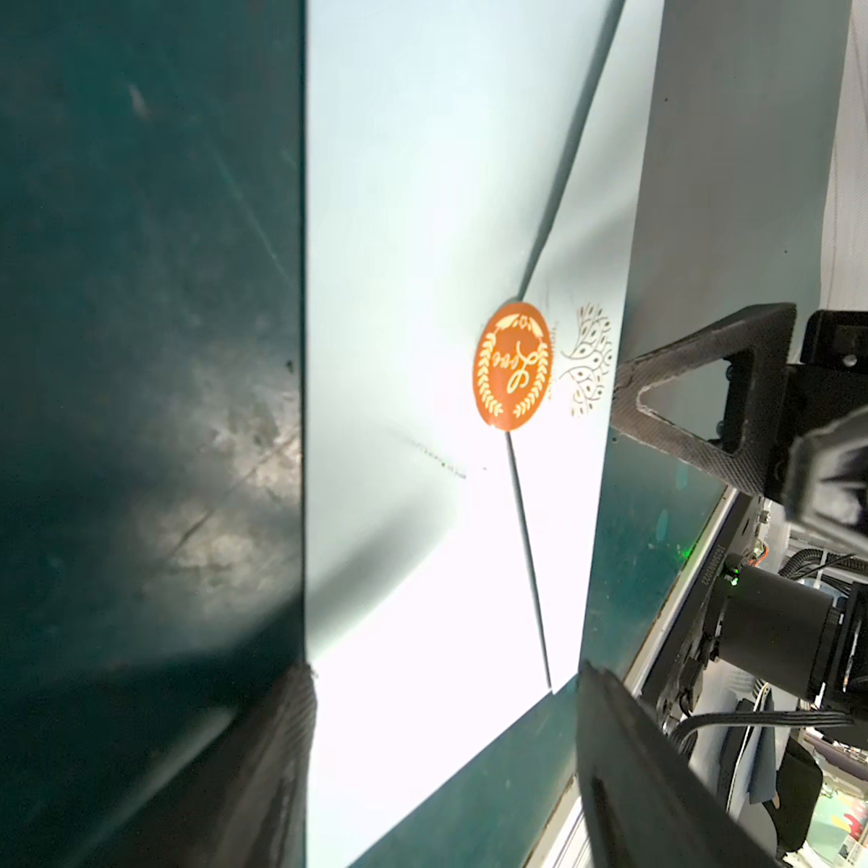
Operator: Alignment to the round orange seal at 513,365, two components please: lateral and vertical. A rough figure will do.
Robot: 2cm right and 4cm up.
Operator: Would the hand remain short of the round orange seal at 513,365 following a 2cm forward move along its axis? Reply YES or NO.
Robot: YES.
